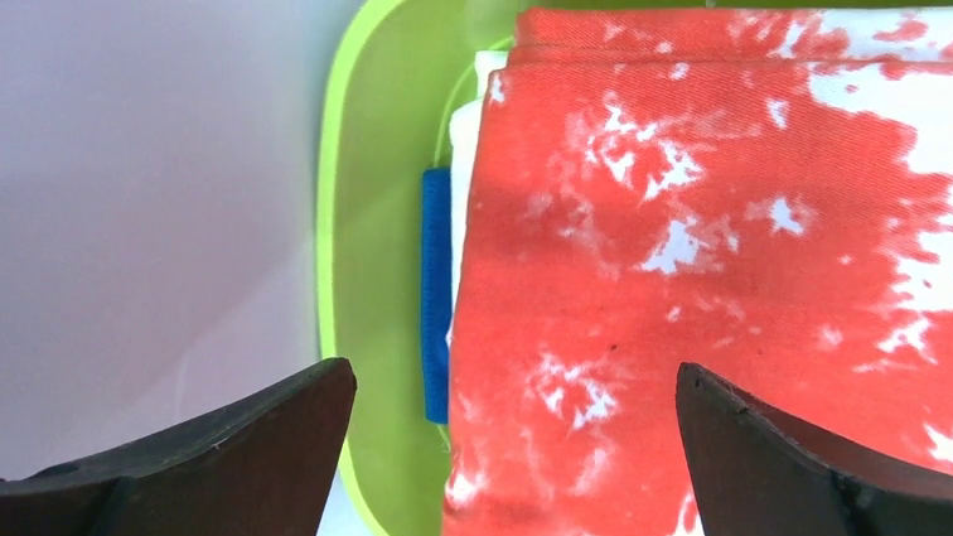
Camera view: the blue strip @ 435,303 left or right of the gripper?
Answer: left
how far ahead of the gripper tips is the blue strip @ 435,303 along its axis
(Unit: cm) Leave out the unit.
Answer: 9.9
